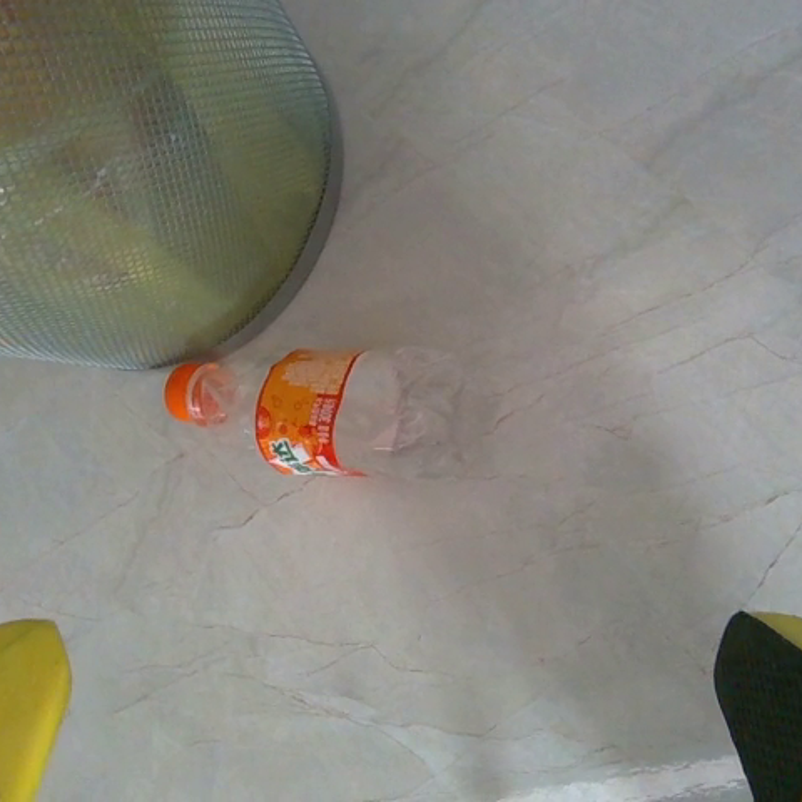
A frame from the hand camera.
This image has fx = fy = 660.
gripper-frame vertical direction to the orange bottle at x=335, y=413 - down
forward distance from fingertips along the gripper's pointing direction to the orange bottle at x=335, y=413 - 169 mm
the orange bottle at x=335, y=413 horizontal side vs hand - left
